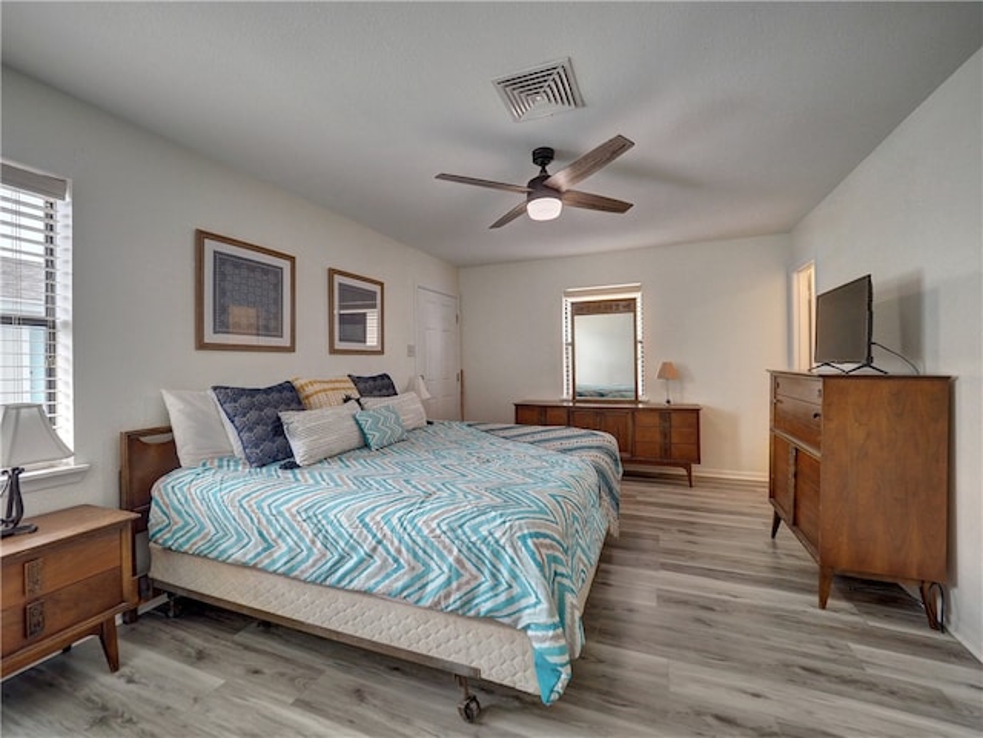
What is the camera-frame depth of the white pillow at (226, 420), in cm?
241.8
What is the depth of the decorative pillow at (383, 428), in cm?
284.6
